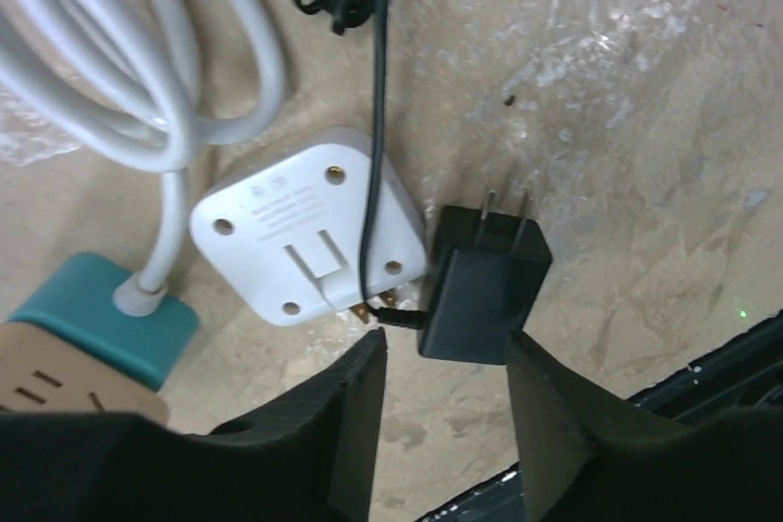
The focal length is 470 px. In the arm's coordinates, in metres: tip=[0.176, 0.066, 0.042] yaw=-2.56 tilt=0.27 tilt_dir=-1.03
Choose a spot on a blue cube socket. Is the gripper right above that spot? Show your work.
Blue cube socket: pixel (138, 345)
Going straight down, the gripper lands at: (447, 331)
Error right in the picture ≈ -0.103 m
Error up in the picture ≈ -0.004 m
Picture right, in the arm's axes = (cos(yaw), sin(yaw)) = (cos(-2.56), sin(-2.56)) = (-0.836, -0.549)
Picture up, in the arm's axes = (-sin(yaw), cos(yaw)) = (0.549, -0.836)
Move = error right · picture right + error up · picture up = -0.103 · (-0.836, -0.549) + (-0.004) · (0.549, -0.836) = (0.084, 0.060) m
Target = tip + move = (0.176, 0.066) + (0.084, 0.060) = (0.260, 0.126) m
Distance to move = √(0.084² + 0.060²) = 0.103 m
Lined up (within 0.02 m)? 0.103 ≥ 0.02, so no
